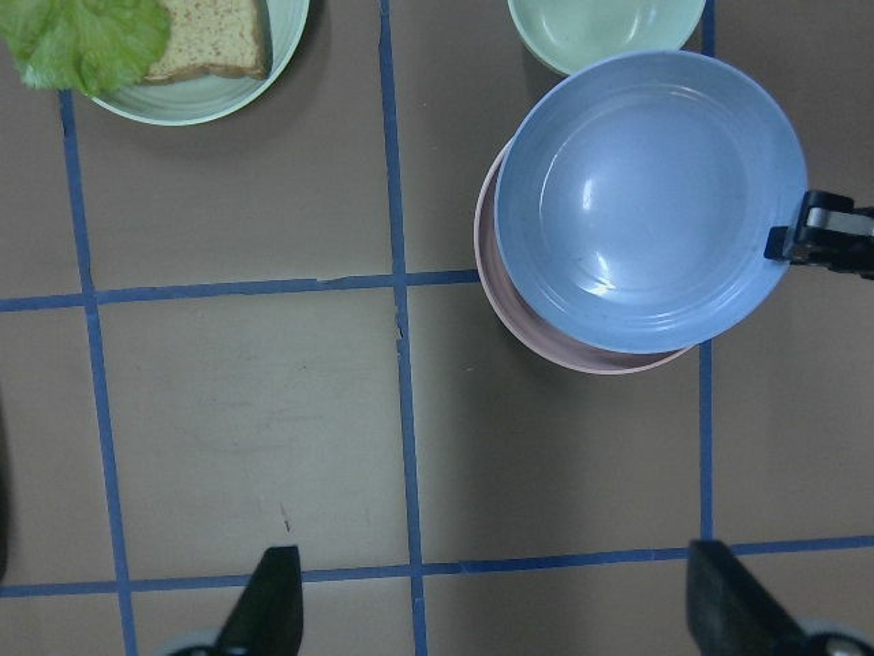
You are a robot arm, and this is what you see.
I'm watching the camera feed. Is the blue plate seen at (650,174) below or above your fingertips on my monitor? above
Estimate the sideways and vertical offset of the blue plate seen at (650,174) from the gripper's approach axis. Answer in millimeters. right 126 millimeters, then up 131 millimeters
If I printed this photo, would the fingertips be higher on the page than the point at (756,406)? no
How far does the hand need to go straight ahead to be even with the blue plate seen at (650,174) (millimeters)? 282 millimeters
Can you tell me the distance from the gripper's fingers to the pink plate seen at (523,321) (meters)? 0.33 meters
